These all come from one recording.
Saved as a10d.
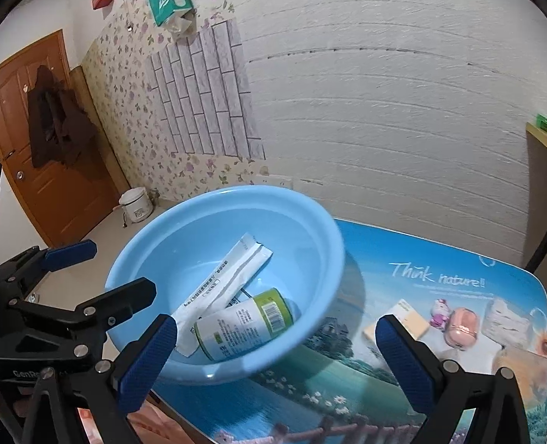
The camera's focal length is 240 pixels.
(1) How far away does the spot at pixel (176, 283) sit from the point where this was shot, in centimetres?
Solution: 29.8 centimetres
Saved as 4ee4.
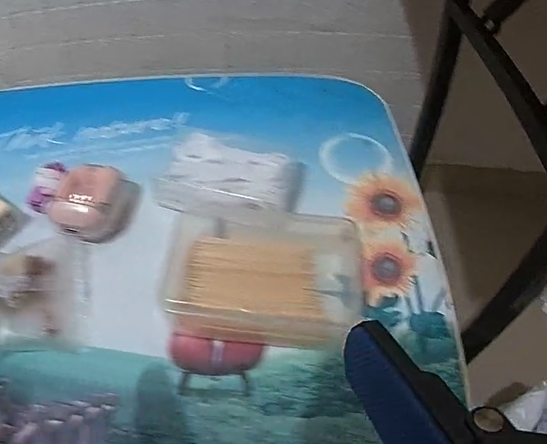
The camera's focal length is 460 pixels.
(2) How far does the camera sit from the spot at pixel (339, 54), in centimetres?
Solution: 76.8 centimetres
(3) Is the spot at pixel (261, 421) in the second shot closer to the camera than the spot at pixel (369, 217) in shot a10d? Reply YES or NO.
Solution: YES
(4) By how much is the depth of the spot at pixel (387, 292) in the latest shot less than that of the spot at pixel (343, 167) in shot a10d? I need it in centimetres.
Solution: 52.8 centimetres
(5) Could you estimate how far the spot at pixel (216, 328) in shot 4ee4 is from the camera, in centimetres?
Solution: 21.4 centimetres
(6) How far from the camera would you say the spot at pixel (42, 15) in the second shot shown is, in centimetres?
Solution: 67.5 centimetres
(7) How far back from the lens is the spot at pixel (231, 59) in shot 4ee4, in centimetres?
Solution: 77.5 centimetres
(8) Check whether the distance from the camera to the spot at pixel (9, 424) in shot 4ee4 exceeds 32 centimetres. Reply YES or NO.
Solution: NO
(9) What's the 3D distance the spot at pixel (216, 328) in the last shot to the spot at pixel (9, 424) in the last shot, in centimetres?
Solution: 11.1 centimetres
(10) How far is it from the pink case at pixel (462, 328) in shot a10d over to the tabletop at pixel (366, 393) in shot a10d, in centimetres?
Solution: 12.1 centimetres
